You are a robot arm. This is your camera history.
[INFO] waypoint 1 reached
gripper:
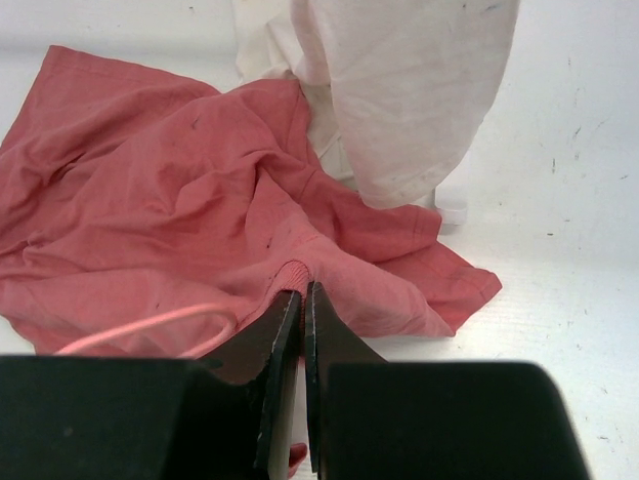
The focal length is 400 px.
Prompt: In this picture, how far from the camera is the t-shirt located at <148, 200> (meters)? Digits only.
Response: 0.357

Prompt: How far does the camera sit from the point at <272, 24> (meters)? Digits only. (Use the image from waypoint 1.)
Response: 0.401

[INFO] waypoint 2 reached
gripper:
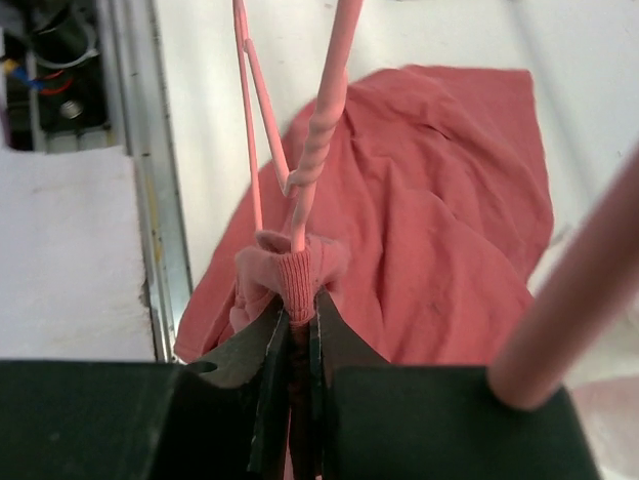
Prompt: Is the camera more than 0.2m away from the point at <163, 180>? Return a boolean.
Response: True

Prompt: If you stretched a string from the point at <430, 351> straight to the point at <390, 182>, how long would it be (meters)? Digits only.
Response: 0.180

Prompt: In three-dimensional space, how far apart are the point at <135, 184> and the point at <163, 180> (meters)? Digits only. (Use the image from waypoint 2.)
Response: 0.028

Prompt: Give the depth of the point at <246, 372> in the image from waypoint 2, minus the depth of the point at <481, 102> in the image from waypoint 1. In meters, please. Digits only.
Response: -0.142

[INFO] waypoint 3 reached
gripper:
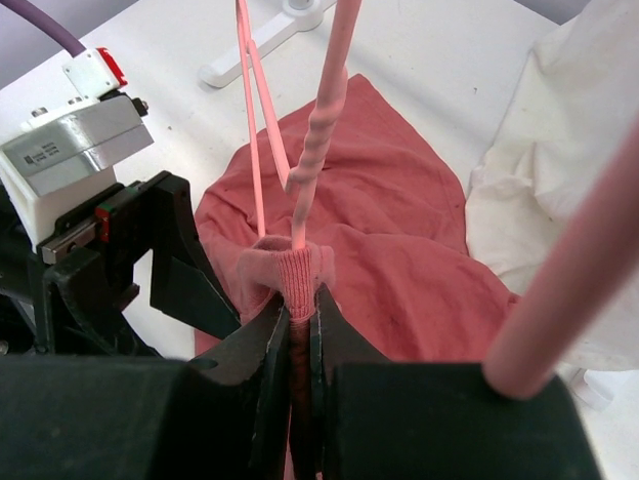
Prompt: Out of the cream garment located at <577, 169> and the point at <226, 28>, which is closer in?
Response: cream garment located at <577, 169>

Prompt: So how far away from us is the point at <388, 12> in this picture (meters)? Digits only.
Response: 0.593

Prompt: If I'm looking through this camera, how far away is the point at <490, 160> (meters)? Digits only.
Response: 0.468

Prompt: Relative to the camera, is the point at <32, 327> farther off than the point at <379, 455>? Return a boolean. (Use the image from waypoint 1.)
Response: True

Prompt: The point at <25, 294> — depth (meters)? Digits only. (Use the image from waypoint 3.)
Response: 0.208

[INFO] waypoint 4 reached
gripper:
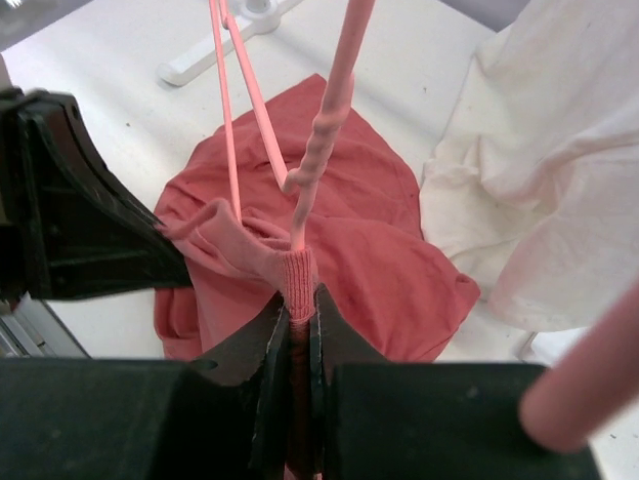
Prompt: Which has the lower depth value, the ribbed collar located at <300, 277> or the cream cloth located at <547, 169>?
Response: ribbed collar

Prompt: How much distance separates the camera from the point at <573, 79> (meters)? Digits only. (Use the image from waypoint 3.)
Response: 0.469

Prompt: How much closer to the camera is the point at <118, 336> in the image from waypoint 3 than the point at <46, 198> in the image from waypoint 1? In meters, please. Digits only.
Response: 0.209

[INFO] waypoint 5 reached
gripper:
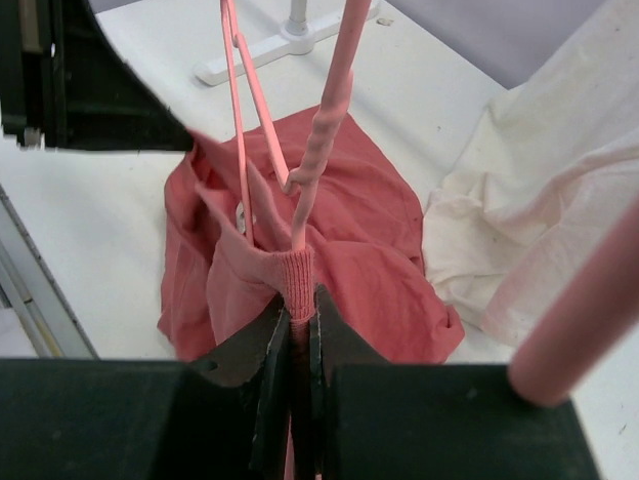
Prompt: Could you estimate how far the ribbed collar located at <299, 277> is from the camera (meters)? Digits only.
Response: 0.107

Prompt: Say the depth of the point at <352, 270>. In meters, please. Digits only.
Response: 0.413

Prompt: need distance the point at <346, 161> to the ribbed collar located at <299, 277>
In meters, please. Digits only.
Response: 0.440

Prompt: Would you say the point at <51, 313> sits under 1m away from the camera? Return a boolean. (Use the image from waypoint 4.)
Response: True

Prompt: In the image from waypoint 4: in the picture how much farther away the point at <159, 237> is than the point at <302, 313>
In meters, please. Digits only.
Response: 0.119

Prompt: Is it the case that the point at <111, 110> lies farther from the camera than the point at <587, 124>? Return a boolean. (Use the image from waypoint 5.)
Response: False

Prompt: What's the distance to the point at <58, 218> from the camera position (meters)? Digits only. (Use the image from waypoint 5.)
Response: 0.463

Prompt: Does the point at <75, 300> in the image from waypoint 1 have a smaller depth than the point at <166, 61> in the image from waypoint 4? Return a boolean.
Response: True

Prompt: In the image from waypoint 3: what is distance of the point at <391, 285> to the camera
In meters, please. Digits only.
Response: 0.390

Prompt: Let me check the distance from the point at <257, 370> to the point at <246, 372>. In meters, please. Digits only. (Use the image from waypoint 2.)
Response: 0.005

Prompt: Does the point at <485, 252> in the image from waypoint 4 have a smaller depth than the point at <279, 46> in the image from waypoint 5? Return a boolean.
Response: True

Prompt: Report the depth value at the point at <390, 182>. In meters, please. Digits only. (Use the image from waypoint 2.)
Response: 0.436

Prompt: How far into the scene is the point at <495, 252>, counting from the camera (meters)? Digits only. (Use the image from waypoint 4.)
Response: 0.449

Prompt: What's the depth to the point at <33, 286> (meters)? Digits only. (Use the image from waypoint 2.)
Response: 0.382

